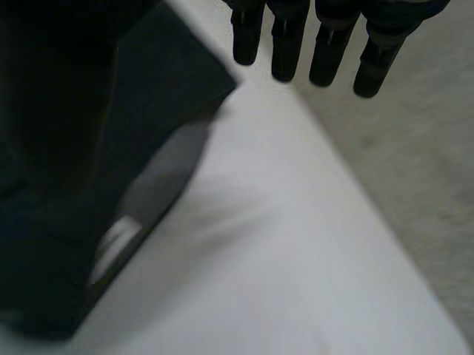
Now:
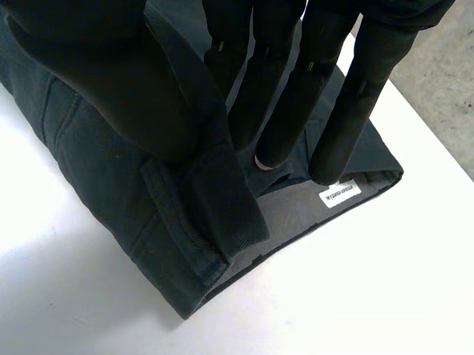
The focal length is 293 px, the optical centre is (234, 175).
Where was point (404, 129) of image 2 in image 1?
[311, 160]
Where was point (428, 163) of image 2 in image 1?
[330, 193]
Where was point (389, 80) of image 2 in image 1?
[306, 111]
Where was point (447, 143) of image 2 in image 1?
[355, 173]
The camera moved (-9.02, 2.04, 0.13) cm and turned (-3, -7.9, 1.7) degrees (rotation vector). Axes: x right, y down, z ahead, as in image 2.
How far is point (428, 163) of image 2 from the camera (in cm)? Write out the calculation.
In image 1: (330, 193)
Lens distortion: small
Corrected for the turn = (330, 193) rotated by (3, 7.9, -1.7) degrees = (377, 175)
Shift in x = 377 − 428 = -51 px
Pixels from centre = 377 − 234 = 143 px
Depth = (focal length × move right − pixels from centre × move ahead) / shift = (293 × (-9.02) − 143 × 0.13) / (-51) = (-2642.86 − 18.59) / (-51) = -2661.45 / (-51) = 52.2 cm
